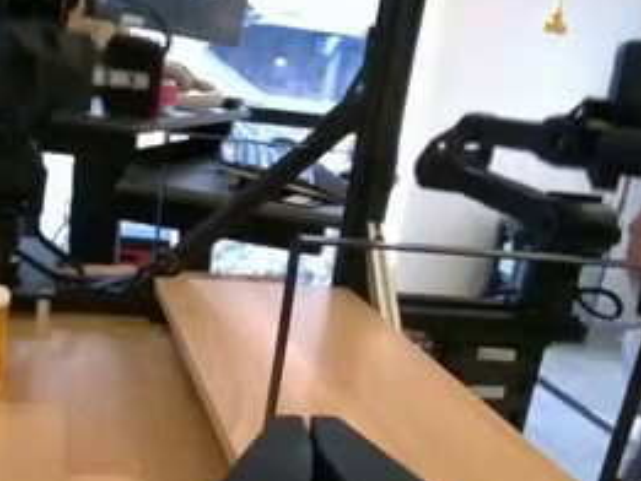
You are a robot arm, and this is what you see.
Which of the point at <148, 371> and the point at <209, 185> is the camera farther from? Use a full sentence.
Seen from the camera, of the point at <148, 371> and the point at <209, 185> the further one is the point at <209, 185>.

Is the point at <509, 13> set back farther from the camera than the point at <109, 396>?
yes

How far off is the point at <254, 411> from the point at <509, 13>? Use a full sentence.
A string stretched from the point at <509, 13> to the point at <254, 411> would measure 251.0 cm.

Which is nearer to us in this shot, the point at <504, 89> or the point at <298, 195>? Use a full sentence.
Of the point at <298, 195> and the point at <504, 89>, the one nearer the lens is the point at <298, 195>.

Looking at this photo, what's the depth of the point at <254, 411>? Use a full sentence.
The point at <254, 411> lies at roughly 48.6 cm from the camera.

